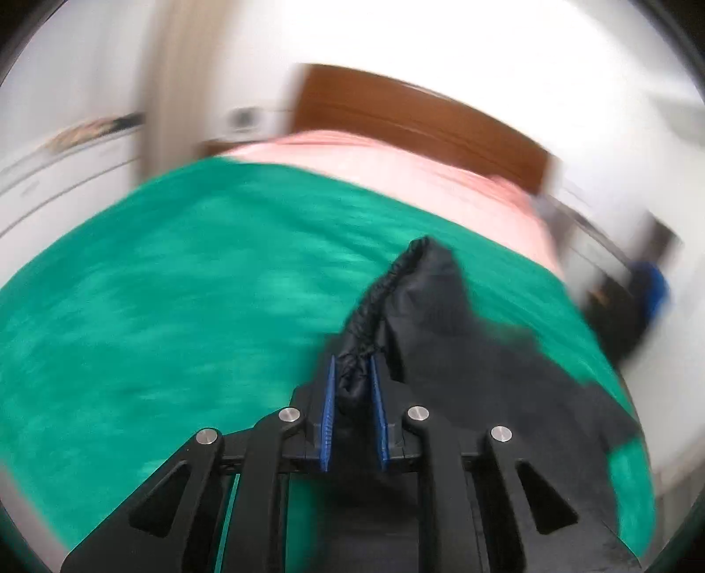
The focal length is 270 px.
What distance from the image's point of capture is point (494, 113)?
128.0 centimetres

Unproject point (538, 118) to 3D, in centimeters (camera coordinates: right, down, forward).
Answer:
(123.7, -112.7, 120.0)

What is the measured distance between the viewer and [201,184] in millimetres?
624

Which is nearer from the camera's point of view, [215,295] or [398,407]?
[398,407]

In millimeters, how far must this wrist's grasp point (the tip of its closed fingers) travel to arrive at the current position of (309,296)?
290

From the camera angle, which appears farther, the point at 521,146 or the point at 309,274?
the point at 521,146

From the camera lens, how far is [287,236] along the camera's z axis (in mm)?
517

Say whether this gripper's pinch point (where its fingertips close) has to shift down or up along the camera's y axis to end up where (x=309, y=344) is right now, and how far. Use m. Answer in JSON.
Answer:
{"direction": "down", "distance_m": 0.037}

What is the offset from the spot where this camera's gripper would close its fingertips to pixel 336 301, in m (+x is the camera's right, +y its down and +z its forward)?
(-0.022, -0.016, 0.292)

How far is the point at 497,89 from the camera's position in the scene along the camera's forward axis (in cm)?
117.9

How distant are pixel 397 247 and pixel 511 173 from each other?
1367mm

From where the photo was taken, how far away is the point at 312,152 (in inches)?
46.36

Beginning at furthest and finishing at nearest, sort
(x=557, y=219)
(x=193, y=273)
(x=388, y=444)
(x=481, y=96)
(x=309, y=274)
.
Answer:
(x=557, y=219) > (x=481, y=96) > (x=309, y=274) > (x=193, y=273) > (x=388, y=444)

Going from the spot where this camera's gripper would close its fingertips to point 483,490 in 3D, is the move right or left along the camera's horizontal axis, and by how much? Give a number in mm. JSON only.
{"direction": "right", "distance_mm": 37}

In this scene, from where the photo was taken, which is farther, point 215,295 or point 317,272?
point 317,272

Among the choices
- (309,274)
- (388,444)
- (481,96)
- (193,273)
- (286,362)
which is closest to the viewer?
(388,444)

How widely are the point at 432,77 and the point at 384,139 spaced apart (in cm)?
55.4

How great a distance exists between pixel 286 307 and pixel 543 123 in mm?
1959

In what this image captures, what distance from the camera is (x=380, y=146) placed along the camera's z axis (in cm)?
132.0

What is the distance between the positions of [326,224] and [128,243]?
423 millimetres

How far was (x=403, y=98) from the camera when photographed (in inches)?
52.36

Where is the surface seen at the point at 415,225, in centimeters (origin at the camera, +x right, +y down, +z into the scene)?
(19.0, -18.9, 76.5)

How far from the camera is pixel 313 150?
1219 mm

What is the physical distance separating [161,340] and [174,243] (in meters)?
0.22

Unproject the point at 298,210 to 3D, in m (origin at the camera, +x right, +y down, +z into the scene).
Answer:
(-0.122, -0.184, 0.604)

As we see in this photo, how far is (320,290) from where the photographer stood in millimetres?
432

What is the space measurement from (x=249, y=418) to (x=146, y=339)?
0.17 meters
